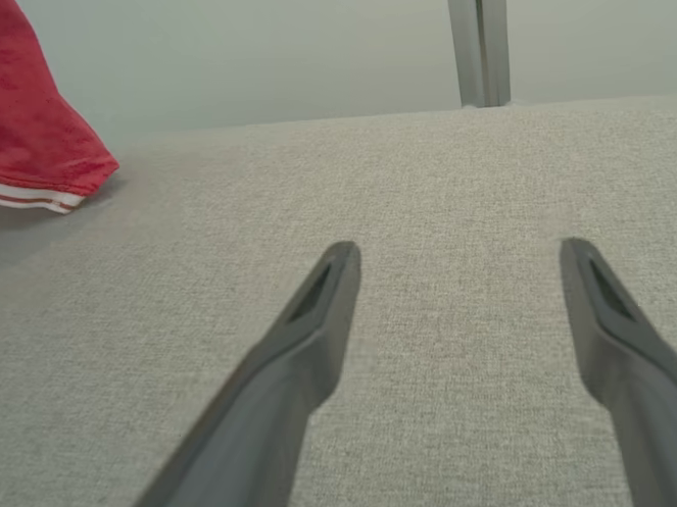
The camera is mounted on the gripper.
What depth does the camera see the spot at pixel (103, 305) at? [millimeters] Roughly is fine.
roughly 314 mm
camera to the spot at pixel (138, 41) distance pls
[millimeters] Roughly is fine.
roughly 802 mm
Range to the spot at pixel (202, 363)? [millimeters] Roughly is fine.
roughly 258 mm
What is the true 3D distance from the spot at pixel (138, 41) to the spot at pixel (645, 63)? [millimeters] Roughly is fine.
roughly 741 mm
